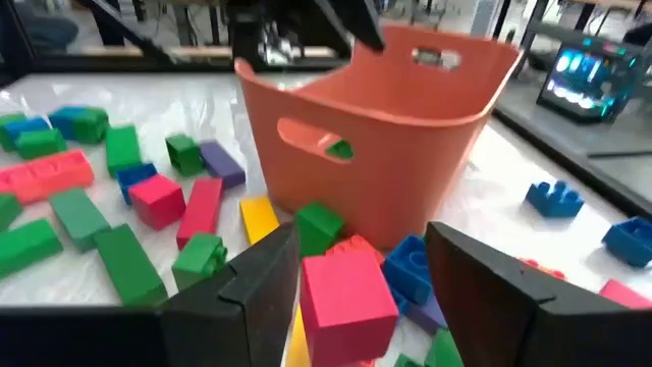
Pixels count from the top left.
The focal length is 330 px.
Is nudging the small red square block at pixel (157, 194) to the left in the camera frame the way to close the gap between it and the gripper? no
If the photo were cut vertically halfway between the small pink block at pixel (614, 291) and the small red square block at pixel (157, 194), would the small red square block at pixel (157, 194) be on the left or right piece? left
